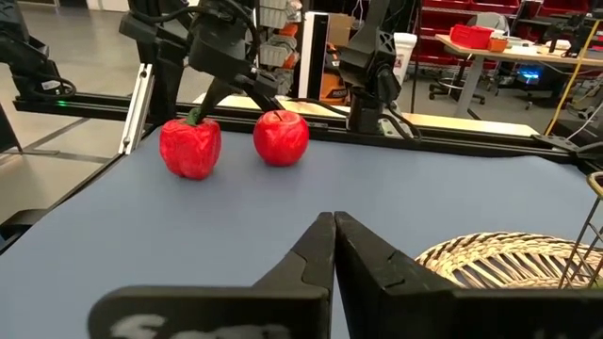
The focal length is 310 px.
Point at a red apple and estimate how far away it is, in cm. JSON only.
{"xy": [281, 132], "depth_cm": 41.3}
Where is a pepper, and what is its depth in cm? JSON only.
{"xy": [189, 137], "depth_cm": 38.3}
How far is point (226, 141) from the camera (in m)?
0.505
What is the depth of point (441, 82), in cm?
357.9
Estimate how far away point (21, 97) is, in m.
0.544
